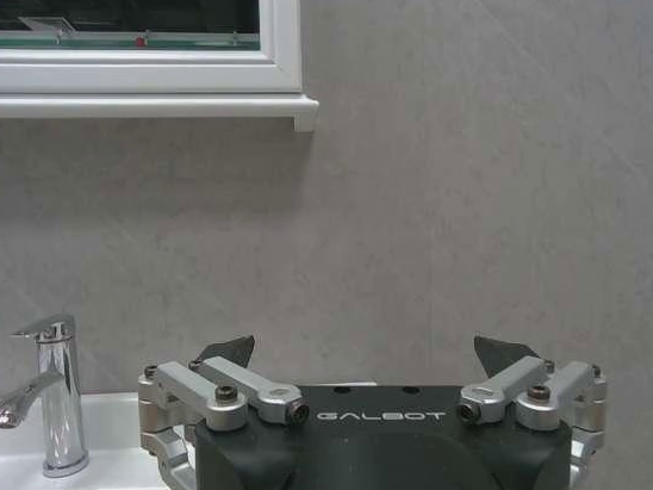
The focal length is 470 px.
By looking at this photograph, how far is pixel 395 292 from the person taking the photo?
660 mm

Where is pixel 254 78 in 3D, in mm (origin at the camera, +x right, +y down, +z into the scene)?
(-80, -186, 519)

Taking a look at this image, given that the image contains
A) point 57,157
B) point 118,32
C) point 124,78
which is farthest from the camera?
point 57,157

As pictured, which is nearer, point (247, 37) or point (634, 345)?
point (247, 37)

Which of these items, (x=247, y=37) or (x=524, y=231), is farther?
(x=524, y=231)

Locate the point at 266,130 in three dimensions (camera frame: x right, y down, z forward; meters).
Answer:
(-0.082, -0.156, 0.635)

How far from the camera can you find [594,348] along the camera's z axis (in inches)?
26.07

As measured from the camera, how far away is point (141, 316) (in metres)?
0.654

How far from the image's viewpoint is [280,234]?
2.133 ft

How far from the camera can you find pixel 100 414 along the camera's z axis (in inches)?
24.55

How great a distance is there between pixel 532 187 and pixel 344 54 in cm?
31.9

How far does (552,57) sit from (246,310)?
1.822 ft

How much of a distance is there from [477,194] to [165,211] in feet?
1.421

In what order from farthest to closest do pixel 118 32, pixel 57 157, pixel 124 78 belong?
pixel 57 157, pixel 118 32, pixel 124 78

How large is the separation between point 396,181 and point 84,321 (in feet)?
1.544

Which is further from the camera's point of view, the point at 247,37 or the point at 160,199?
the point at 160,199

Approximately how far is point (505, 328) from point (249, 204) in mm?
405

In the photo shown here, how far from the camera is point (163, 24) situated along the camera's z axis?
0.577m

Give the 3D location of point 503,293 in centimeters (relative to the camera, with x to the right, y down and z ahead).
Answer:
(25.3, 7.0, 65.8)

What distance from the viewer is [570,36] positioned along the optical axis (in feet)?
2.067

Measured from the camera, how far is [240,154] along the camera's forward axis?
639 millimetres

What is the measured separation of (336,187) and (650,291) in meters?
0.478

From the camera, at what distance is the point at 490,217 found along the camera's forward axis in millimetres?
646
